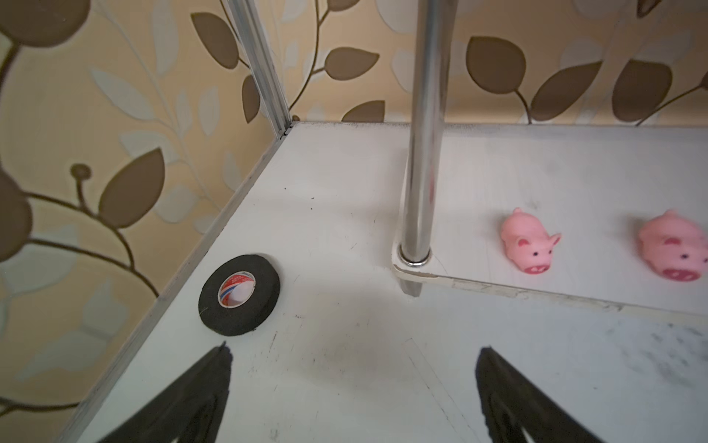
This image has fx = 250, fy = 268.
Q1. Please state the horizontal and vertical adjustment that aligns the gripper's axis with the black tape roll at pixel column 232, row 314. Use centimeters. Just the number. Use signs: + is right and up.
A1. (-12.9, -11.6)

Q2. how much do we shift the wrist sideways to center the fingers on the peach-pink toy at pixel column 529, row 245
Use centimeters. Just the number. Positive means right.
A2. +13.6

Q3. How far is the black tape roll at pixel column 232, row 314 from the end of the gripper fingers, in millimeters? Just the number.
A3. 218

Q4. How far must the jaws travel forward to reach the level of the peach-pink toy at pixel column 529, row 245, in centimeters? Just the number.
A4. 10.0

